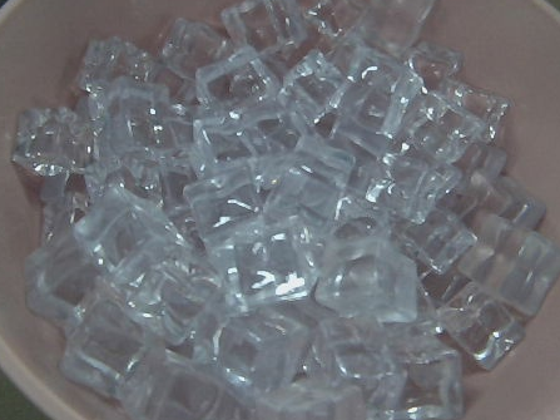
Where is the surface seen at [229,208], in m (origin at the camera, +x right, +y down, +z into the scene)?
(-0.016, 0.000, 0.185)

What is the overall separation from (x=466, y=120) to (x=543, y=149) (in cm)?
2.9

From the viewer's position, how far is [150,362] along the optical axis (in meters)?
0.159

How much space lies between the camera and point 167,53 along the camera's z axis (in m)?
0.215

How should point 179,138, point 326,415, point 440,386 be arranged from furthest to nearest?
point 179,138
point 440,386
point 326,415

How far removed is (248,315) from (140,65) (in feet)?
0.330

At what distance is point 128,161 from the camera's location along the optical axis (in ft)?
0.621

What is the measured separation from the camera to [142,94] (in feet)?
0.654

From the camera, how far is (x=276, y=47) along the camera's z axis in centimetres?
22.4

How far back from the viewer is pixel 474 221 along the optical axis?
21.0cm

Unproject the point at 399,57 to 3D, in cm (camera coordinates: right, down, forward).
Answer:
(4.7, -6.0, 22.9)

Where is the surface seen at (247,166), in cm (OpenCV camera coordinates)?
(-1.1, -1.4, 19.1)

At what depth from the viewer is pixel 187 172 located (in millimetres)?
194

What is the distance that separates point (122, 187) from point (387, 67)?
0.100 metres

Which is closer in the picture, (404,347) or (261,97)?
(404,347)

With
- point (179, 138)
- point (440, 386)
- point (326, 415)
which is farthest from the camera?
point (179, 138)

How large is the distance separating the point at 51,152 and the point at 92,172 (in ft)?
0.049

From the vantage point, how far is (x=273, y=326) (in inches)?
6.58

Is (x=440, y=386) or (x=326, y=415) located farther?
(x=440, y=386)

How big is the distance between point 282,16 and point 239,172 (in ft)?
0.245

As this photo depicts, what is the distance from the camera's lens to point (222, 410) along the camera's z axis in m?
0.159

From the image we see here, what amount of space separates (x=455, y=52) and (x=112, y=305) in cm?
15.9

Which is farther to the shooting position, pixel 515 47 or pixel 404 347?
pixel 515 47
